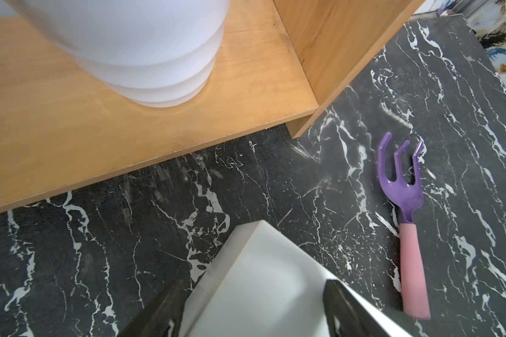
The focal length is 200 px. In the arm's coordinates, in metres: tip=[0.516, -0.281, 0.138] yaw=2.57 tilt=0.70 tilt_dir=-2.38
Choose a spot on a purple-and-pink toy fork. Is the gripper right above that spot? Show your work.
Purple-and-pink toy fork: pixel (405, 194)
Where the gripper would land: (232, 253)
Offset right in the image ~ 0.227 m
Offset up in the image ~ 0.064 m
Image right, in the arm's axes = (cos(yaw), sin(yaw)) = (cos(2.57), sin(2.57)) = (-0.841, 0.541)
Image up, in the arm's axes = (-sin(yaw), cos(yaw)) = (-0.541, -0.841)
Move = offset right * image right + offset up * image up = 0.227 * (-0.841, 0.541) + 0.064 * (-0.541, -0.841) = (-0.226, 0.069) m
New position = tip + move = (0.516, -0.281) + (-0.226, 0.069) = (0.290, -0.212) m
Distance to move = sqrt((-0.226)**2 + 0.069**2) = 0.236 m
Lined up (within 0.02 m)? 0.236 >= 0.02, so no
